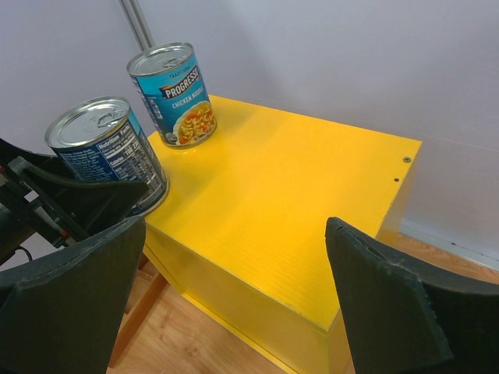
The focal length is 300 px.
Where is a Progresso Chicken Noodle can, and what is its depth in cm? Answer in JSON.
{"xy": [165, 74], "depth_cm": 34.2}
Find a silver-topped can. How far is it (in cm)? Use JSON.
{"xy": [97, 138], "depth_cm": 27.0}
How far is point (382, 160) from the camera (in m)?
0.331
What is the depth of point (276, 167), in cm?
35.7
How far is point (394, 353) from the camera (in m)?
0.082
